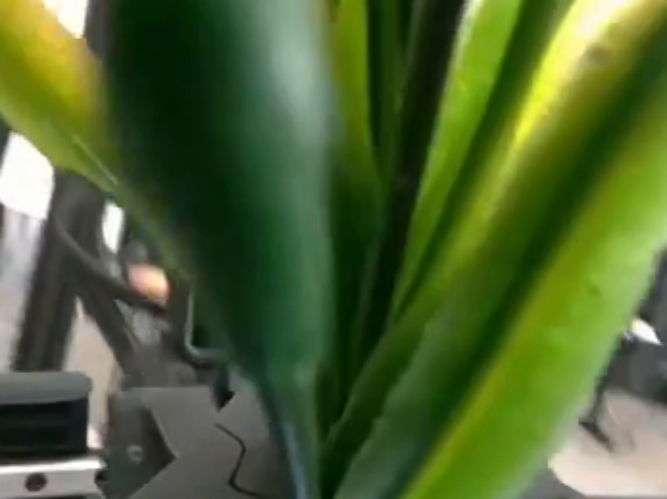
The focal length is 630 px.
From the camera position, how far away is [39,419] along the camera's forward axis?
18.8 centimetres

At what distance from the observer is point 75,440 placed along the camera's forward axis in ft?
0.643

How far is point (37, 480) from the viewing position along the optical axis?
0.604 ft

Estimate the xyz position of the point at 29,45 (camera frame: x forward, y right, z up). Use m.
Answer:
(0.064, -0.033, 0.022)

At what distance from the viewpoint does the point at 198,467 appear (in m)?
0.063

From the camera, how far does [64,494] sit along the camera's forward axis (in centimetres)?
18.4

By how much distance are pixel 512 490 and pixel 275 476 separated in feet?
0.076

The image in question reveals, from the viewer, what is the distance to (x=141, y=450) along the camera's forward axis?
0.182m

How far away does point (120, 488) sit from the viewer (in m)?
0.183

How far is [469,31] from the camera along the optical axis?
0.212 ft

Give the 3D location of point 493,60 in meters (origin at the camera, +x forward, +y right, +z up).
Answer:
(0.065, 0.016, 0.019)

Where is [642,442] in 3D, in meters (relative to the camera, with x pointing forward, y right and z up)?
(3.873, 1.831, -1.154)

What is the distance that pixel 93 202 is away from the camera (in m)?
0.458

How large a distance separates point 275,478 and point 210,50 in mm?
42
